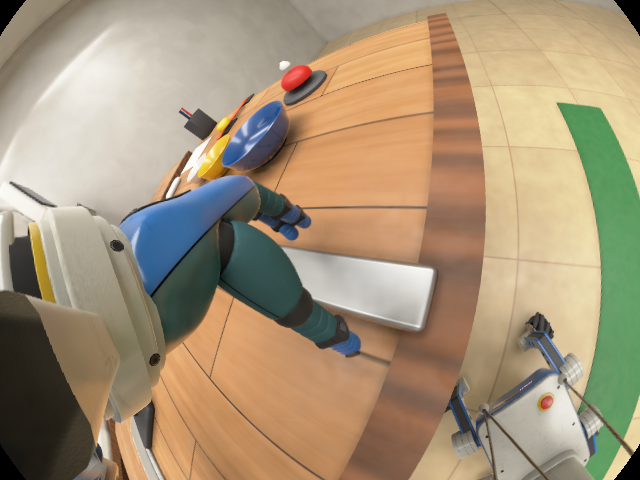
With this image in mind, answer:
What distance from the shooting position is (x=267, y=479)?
0.143 metres

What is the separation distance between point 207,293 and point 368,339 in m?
0.137

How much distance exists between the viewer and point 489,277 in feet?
2.343

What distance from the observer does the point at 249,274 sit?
82 mm

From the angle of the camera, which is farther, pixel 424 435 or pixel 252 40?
pixel 252 40

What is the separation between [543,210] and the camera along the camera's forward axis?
0.633 m

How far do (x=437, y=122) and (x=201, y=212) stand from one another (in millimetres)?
238

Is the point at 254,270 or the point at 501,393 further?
the point at 501,393

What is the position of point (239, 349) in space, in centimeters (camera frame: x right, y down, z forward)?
(-9.7, 13.2, 24.3)

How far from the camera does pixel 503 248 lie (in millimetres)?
714

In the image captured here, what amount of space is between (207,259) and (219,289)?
11.22 inches

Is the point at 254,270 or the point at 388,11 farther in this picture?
the point at 388,11

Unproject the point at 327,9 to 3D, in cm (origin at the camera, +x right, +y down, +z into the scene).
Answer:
(12.9, -396.2, 250.1)

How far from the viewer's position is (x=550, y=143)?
25.82 inches

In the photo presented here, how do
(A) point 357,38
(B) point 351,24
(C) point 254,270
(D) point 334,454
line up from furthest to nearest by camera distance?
1. (B) point 351,24
2. (A) point 357,38
3. (D) point 334,454
4. (C) point 254,270

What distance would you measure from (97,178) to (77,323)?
229.5 cm

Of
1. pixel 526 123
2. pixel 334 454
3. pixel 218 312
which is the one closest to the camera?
pixel 334 454

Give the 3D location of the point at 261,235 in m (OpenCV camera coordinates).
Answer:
(-0.023, -0.002, 0.090)

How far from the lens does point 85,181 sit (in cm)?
114.8

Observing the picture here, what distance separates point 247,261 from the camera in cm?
8.2

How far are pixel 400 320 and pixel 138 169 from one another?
7.520 feet

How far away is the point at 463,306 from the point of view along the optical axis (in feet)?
0.423

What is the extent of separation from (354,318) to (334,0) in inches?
179.97
